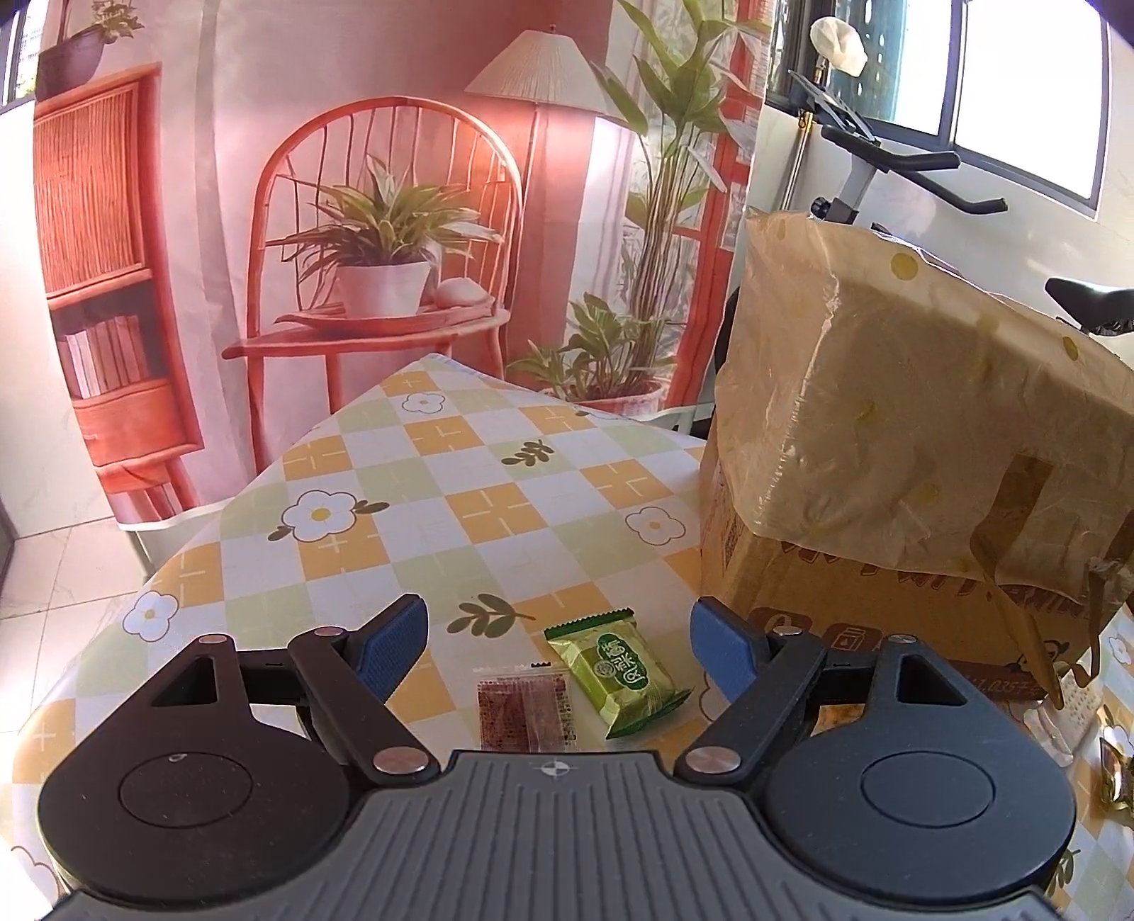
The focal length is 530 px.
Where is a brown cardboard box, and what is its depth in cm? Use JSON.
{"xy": [773, 583], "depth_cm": 23.7}
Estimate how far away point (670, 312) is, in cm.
101.1
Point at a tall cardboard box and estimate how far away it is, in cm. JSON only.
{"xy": [919, 458], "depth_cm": 18.1}
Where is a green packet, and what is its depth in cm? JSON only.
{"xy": [628, 686], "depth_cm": 24.5}
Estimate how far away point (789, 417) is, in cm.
19.9
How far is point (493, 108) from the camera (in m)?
0.615
